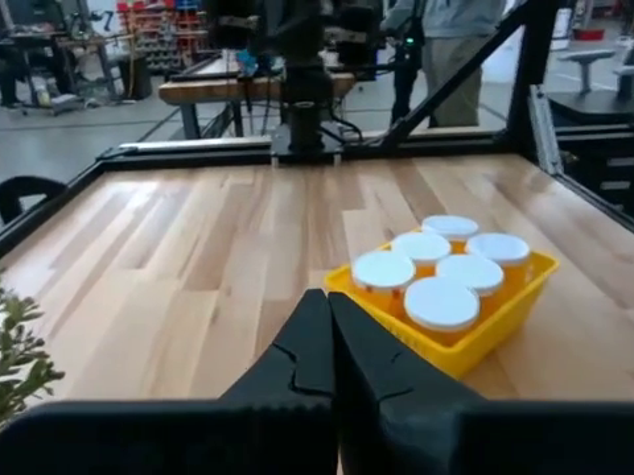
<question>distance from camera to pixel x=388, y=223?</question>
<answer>53 centimetres</answer>
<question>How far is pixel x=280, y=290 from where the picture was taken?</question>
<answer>41 centimetres</answer>
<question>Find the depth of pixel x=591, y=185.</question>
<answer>74 centimetres</answer>
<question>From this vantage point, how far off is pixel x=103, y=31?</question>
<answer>438 centimetres</answer>
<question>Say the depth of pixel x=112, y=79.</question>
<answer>450 centimetres</answer>
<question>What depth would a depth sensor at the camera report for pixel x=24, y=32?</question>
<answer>416 centimetres</answer>
